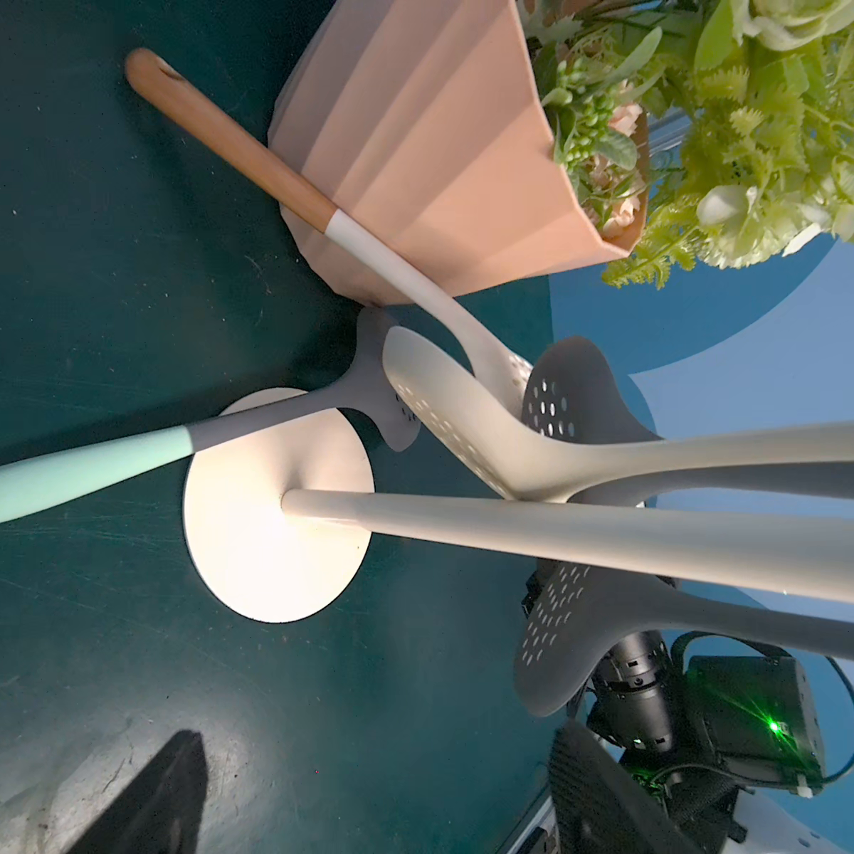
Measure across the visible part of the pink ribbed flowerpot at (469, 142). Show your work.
Real span ≈ 10.4 cm
Opposite edges: (389, 245), (530, 67)
Apparent span = sqrt((530 - 389)^2 + (245 - 67)^2) = 227 px
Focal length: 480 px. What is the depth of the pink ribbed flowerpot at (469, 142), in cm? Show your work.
Depth = focal length * real span / apparent span = 480 * 10.4 / 227 = 22.0 cm
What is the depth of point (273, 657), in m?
0.302
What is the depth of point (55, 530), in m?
0.220
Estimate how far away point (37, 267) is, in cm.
21.9
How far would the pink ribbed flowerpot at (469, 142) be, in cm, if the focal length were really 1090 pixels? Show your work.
Depth = focal length * real span / apparent span = 1090 * 10.4 / 227 = 49.9 cm
